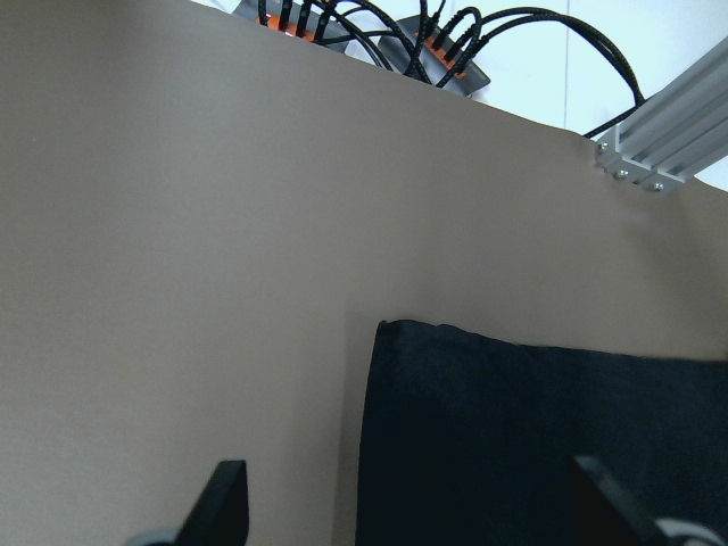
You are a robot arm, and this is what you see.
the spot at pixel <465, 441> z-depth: 0.307 m
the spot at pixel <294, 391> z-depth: 0.294 m
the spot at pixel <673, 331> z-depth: 0.392 m
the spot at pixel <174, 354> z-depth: 0.285 m
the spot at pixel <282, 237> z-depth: 0.329 m
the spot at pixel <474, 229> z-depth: 0.374 m
